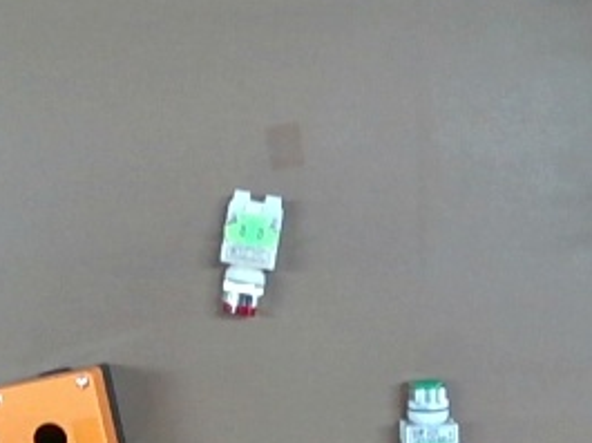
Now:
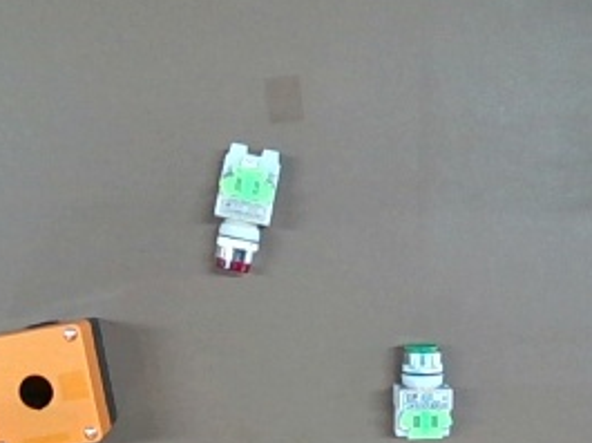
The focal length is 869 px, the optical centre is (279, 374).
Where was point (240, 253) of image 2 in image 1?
[246, 298]
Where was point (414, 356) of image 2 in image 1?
[419, 393]
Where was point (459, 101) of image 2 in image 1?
[455, 143]
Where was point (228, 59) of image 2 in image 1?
[230, 109]
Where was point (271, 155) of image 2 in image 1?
[274, 201]
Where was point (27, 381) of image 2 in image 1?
[42, 429]
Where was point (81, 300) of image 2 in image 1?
[92, 347]
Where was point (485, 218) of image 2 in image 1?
[485, 255]
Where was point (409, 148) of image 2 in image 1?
[409, 190]
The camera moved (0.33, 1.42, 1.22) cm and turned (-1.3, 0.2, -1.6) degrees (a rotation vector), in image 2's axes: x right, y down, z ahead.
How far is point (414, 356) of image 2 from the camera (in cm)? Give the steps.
Same point in image 1: (419, 393)
Lens distortion: small
With the camera's turn undone = (419, 393) rotated by (1.3, -0.2, 1.6) degrees = (416, 377)
Shift in y = 377 - 356 = 21 px
Pixels from centre = 377 - 374 = 3 px
Depth = (focal length · move down - pixels from centre · move ahead) / shift = (869 · 1.42 - 3 · 1.22) / 21 = (1233.98 - 3.66) / 21 = 1230.32 / 21 = 58.6 cm
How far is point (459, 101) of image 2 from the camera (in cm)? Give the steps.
Same point in image 1: (455, 143)
Lens distortion: small
With the camera's turn undone = (455, 143) rotated by (1.3, -0.2, 1.6) degrees = (460, 127)
Shift in y = 127 - 101 = 26 px
Pixels from centre = 127 - 374 = -247 px
Depth = (focal length · move down - pixels from centre · move ahead) / shift = (869 · 1.42 - (-247) · 1.22) / 26 = (1233.98 - (-301.34)) / 26 = 1535.32 / 26 = 59.1 cm
